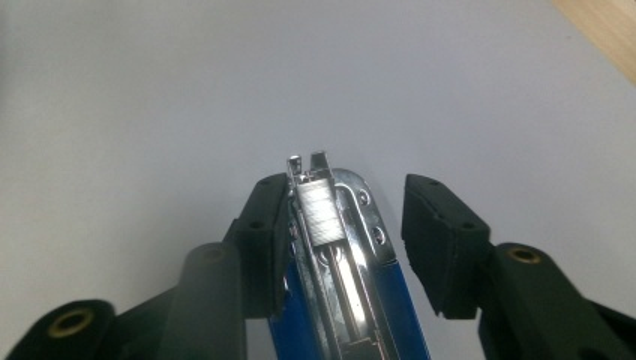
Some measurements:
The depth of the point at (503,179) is 6 inches.
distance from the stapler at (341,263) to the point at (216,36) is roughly 7 inches
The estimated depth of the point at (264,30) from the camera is 8 inches.
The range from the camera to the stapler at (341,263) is 4 inches.
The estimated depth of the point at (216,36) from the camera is 8 inches.
